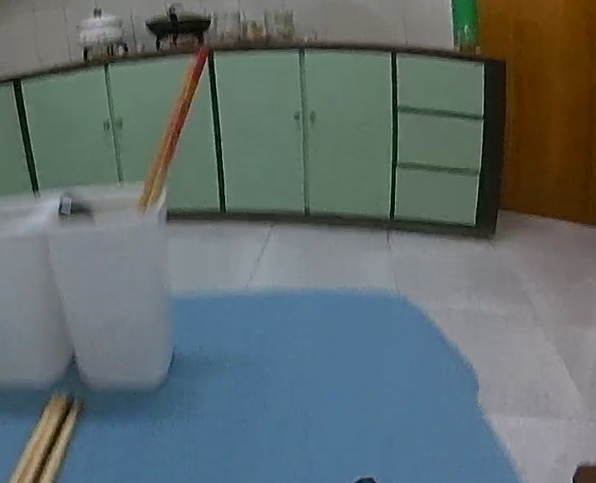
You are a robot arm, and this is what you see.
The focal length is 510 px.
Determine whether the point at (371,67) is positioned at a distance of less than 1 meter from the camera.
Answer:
No
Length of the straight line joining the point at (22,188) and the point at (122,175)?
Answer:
0.49 meters
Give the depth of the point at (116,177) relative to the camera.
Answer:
2.21 meters
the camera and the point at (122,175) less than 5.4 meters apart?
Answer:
Yes
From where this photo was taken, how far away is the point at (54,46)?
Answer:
2.50 meters
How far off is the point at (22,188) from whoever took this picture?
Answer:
2.14 meters
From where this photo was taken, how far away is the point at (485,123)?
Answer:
1.96 meters
